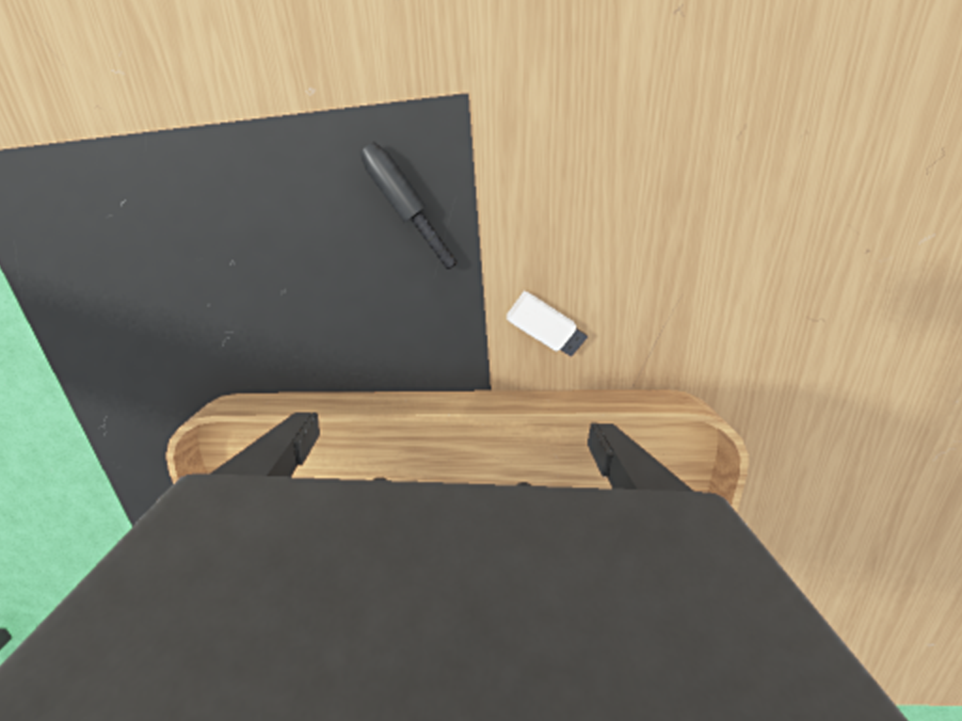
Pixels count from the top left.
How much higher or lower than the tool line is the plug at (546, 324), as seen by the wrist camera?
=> 19 mm up.
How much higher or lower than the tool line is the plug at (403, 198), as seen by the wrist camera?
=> 79 mm up.
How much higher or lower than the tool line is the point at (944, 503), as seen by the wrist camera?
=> 94 mm down.
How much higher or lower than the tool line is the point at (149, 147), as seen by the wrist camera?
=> 101 mm up.
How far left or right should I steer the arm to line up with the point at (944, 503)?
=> 291 mm to the right.
